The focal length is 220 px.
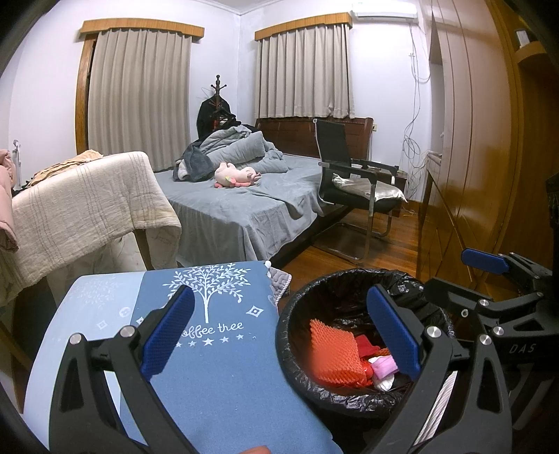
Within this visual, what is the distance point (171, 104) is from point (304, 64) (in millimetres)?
1883

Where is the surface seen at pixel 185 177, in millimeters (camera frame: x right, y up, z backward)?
(-796, 429, -1633)

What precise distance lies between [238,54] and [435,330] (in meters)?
4.22

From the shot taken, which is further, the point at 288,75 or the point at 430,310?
the point at 288,75

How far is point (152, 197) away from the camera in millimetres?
642

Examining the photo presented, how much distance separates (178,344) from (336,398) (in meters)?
0.27

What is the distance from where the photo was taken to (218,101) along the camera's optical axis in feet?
8.89

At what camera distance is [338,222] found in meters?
1.93

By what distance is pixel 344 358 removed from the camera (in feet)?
1.02

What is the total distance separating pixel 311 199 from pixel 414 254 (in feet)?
3.18

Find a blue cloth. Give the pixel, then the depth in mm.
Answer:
(224, 367), 280 mm

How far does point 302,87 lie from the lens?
247.5 centimetres

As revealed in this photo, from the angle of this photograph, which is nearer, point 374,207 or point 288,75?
point 374,207

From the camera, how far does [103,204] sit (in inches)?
20.67

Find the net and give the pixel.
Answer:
[335, 353]

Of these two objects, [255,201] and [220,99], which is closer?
[255,201]

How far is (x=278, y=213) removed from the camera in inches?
45.46

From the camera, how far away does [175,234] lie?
0.72m

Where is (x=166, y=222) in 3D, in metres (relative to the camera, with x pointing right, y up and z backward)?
(-0.395, 0.023, -0.667)
